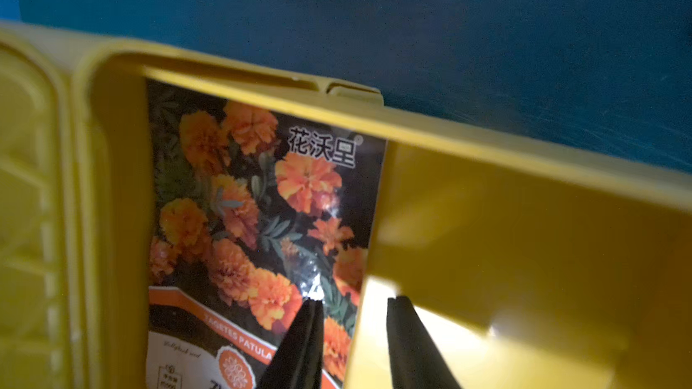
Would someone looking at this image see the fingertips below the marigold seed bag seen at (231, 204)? yes
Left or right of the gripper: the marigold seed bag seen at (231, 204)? left
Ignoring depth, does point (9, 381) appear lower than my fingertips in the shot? yes
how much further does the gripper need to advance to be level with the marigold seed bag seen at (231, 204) 0.03 metres
